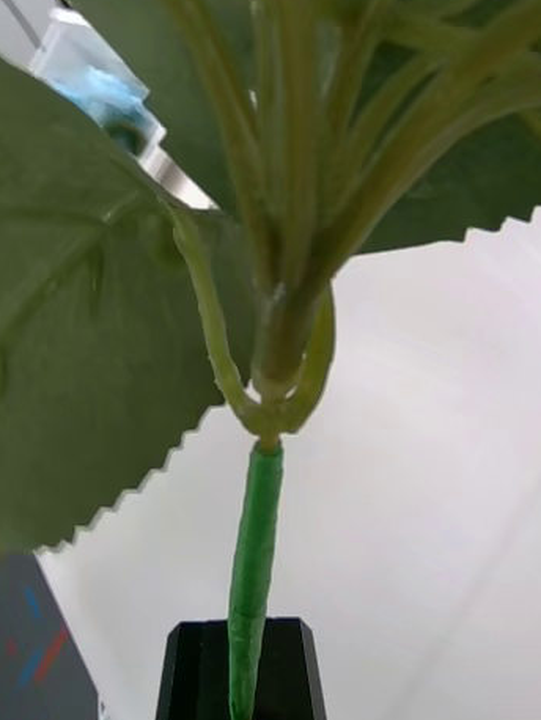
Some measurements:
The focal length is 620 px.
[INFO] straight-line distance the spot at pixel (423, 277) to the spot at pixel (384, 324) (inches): 1.6
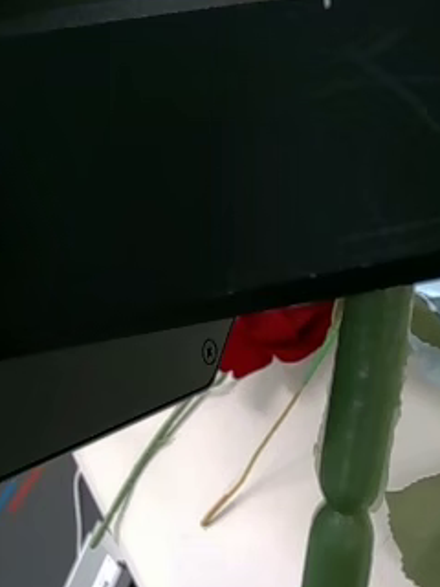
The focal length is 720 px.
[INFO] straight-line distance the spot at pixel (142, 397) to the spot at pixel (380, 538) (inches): 14.8
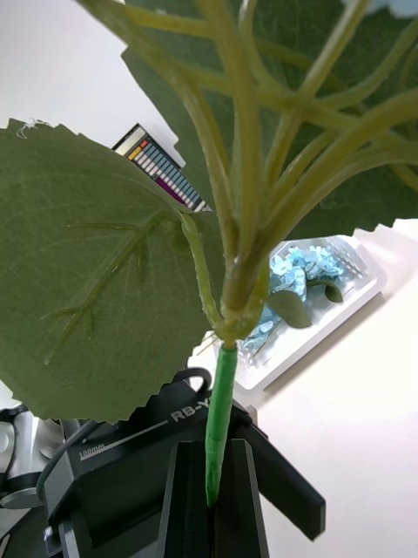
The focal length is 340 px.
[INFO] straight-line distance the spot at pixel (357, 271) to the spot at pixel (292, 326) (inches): 6.9
